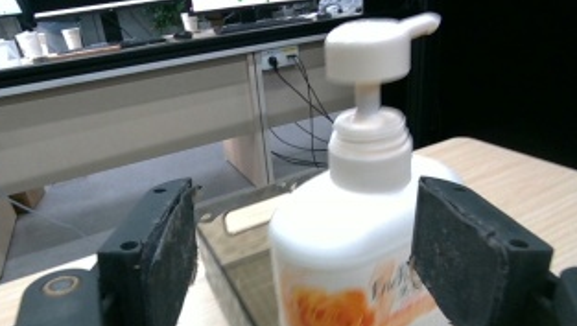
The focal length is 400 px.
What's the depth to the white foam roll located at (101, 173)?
I can't see the white foam roll here.
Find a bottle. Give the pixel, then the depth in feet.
(354, 267), 0.6 ft
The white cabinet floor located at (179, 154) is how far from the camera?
I don't see any white cabinet floor in this image.
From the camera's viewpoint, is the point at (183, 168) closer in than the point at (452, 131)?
No
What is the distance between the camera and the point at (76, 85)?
Approx. 4.5 ft
